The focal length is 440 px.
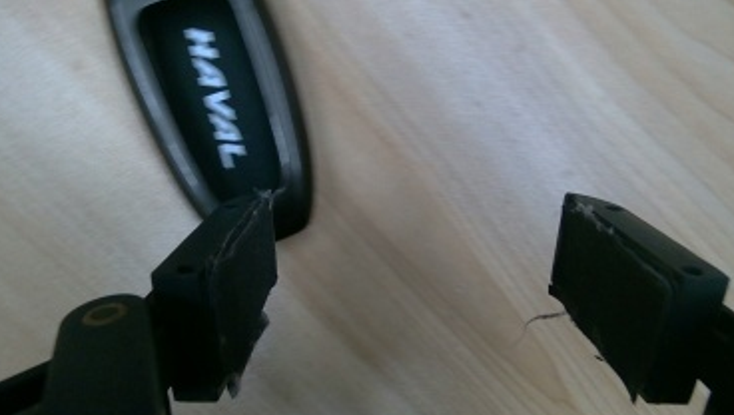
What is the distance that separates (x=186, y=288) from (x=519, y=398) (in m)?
0.128

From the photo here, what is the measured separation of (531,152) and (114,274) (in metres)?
0.134

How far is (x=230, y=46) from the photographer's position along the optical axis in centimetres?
11.4

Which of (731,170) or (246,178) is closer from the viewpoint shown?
(246,178)

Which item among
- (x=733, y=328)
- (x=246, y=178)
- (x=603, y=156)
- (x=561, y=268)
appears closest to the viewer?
(x=733, y=328)

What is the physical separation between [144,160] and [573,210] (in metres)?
0.115

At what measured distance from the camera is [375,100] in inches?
5.21

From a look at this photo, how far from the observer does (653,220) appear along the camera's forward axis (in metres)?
0.146

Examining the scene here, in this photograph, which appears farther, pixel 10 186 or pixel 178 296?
pixel 10 186

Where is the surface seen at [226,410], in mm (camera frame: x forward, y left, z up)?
(139, 45, -65)

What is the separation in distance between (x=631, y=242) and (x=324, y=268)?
89mm

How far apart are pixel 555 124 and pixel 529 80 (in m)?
0.017

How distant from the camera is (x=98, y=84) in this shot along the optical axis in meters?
0.124

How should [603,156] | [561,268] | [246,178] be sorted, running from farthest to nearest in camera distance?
[603,156]
[246,178]
[561,268]

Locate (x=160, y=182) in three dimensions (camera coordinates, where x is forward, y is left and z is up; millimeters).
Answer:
(129, 60, 7)

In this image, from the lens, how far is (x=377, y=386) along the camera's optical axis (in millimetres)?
144

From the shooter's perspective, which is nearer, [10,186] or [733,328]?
[733,328]

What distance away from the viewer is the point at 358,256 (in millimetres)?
138

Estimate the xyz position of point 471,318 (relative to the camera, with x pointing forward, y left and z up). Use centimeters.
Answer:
(14.5, -3.5, -3.7)

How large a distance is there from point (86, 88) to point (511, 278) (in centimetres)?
14.2

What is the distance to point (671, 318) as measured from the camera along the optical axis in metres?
0.064

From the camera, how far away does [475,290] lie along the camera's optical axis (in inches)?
5.65

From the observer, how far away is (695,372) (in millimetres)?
67
